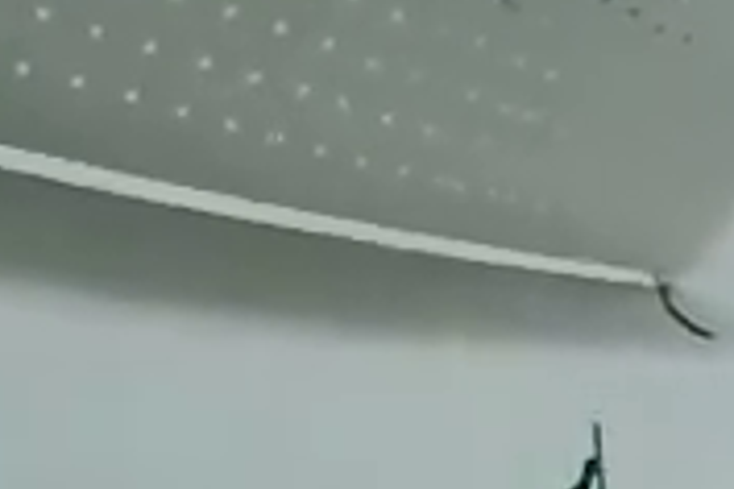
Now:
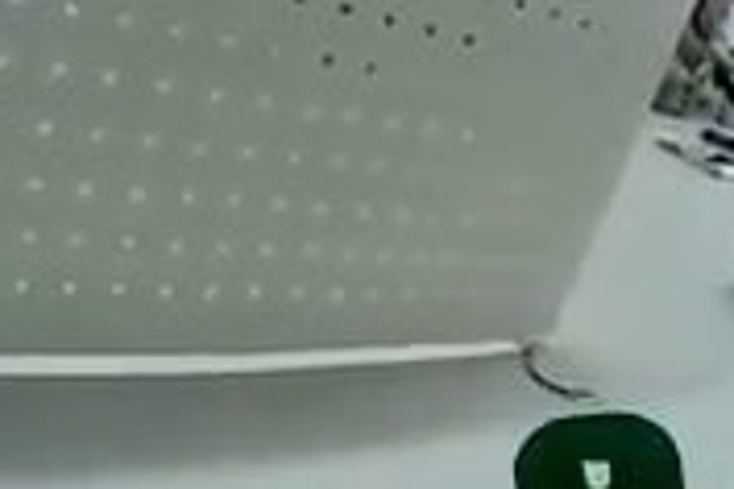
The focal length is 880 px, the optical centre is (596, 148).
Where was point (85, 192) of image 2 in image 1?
[364, 60]
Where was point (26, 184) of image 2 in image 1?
[316, 41]
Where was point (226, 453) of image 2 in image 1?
[432, 323]
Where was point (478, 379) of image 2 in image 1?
[616, 302]
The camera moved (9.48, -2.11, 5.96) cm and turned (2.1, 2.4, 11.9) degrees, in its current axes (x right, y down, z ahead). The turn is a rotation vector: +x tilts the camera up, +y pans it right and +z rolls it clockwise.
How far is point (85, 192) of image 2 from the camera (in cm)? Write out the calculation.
Same point in image 1: (364, 60)
Lens distortion: too large to triangulate
Depth ≈ 34.1 cm
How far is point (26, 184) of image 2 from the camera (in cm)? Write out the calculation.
Same point in image 1: (316, 41)
Lens distortion: too large to triangulate
Depth ≈ 31.9 cm
